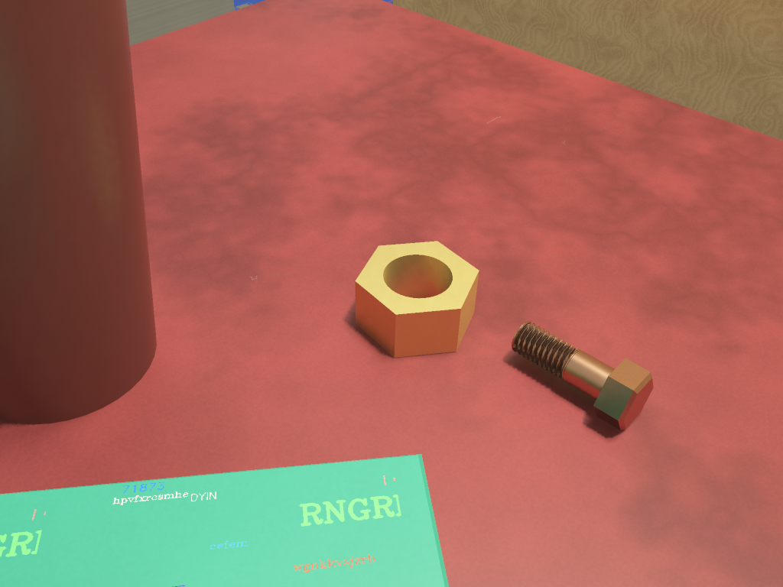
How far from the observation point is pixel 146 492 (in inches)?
5.48

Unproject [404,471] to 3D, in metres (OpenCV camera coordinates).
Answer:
(0.002, 0.032, 0.144)

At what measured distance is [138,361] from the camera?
21.8 cm

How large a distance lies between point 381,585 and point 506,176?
8.24 inches

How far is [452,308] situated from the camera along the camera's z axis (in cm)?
22.2

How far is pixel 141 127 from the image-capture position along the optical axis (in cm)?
33.2

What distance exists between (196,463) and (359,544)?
81mm

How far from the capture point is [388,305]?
0.731 ft

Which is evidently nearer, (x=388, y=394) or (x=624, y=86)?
(x=388, y=394)

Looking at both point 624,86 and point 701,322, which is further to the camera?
point 624,86

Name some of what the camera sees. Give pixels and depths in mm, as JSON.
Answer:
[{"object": "bolt", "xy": [589, 374], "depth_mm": 212}]

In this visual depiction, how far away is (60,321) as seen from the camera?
0.613 ft

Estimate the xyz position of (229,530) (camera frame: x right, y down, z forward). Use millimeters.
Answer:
(-27, 40, 134)

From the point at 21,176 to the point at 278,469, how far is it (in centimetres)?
7.8

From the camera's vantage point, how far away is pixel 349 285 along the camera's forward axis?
25.6 centimetres

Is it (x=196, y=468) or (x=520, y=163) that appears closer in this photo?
(x=196, y=468)

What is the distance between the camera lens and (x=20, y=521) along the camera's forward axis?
134 mm

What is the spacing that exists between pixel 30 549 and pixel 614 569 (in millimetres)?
122
